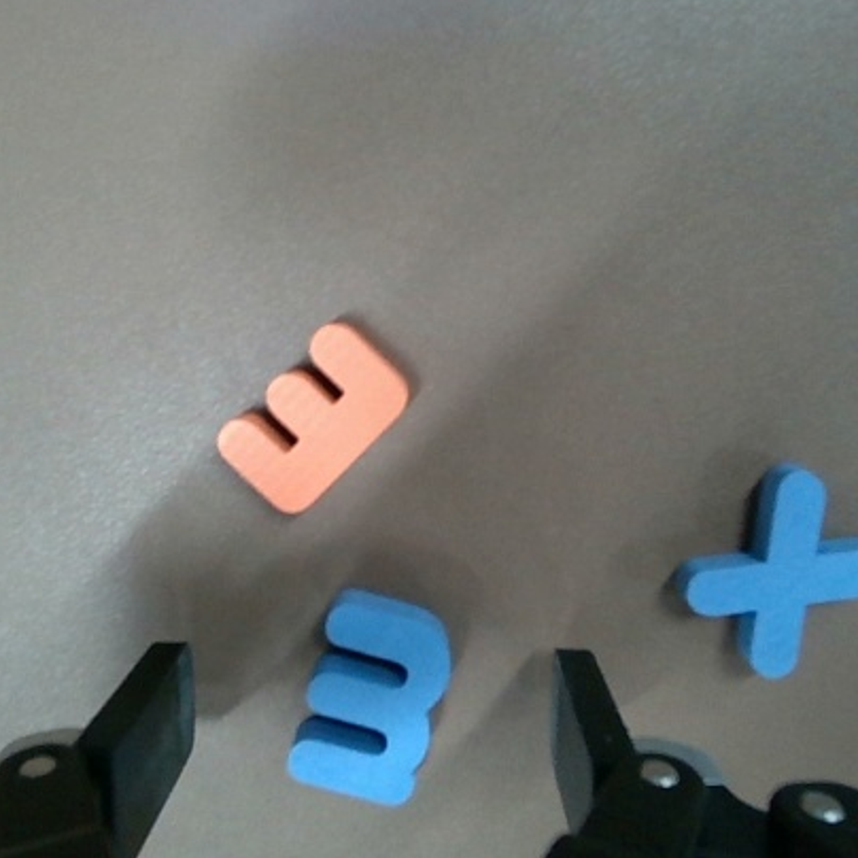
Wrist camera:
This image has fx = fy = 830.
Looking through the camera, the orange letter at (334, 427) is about 14.4 centimetres away.
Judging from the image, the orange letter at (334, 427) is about 3.2 centimetres long.
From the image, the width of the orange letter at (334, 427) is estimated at 1.9 centimetres.
